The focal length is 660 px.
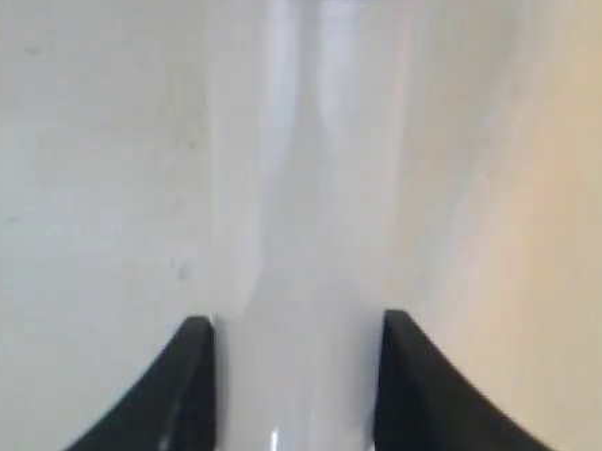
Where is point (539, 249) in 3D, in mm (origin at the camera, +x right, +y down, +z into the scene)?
(59, 6, 166)

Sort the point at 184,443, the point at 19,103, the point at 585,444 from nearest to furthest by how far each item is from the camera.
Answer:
the point at 184,443, the point at 19,103, the point at 585,444

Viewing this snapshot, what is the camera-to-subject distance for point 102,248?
0.528 feet

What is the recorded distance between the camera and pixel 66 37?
14.0 centimetres

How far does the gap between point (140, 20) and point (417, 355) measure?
0.092 metres

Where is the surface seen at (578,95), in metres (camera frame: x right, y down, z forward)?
(0.063, -0.030, 0.153)

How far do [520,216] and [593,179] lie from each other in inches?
0.77

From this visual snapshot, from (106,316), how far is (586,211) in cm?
12.1

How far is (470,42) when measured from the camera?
0.147 meters

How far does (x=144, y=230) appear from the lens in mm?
160

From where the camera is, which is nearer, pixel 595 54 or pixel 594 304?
pixel 595 54

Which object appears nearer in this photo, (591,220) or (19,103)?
(19,103)

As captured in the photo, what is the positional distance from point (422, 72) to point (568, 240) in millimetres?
57

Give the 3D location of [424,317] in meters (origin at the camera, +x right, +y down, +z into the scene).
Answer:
(0.031, 0.023, 0.172)

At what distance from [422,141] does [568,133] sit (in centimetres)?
3.4

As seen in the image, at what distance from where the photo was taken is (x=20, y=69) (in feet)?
0.466

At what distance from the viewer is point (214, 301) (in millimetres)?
166

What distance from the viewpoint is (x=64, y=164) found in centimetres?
15.2

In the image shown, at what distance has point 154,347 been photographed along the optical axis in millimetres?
173

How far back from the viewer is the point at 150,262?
0.164m

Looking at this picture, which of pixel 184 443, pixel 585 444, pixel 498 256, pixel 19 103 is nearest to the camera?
pixel 184 443
